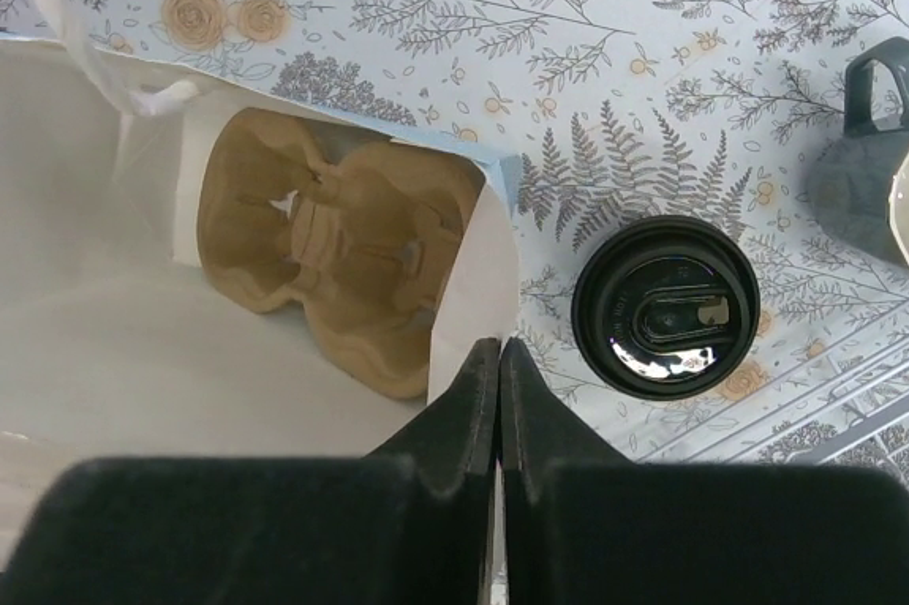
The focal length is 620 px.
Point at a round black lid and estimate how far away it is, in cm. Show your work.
Location: (666, 299)
Edge pixels: (665, 217), (665, 398)
Size in the image = 398 - 217 = 181 px
True size ≈ 8.5 cm
Depth = focal length * true size / size in the image = 620 * 8.5 / 181 = 29.1 cm
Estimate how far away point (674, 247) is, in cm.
27.7
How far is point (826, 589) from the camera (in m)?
0.03
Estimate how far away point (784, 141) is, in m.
0.37
